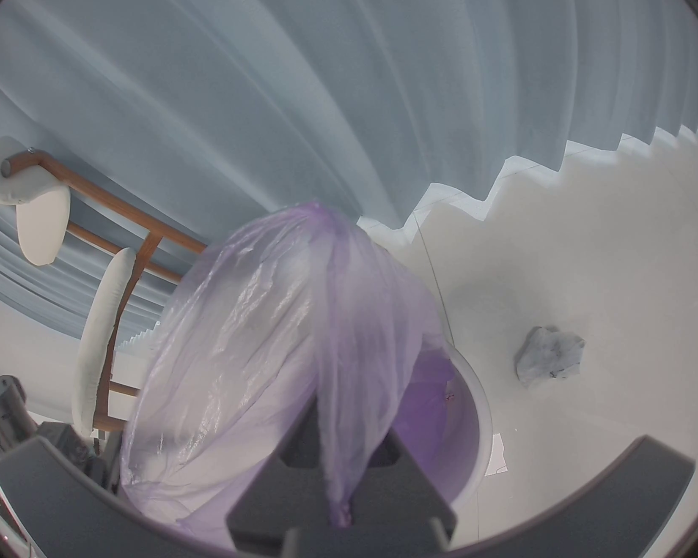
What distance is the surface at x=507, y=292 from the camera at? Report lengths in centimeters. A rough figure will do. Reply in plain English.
36 cm.
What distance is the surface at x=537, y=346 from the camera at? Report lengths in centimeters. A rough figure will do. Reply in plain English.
28 cm.
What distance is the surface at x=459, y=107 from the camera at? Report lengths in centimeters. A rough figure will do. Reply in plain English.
26 cm.
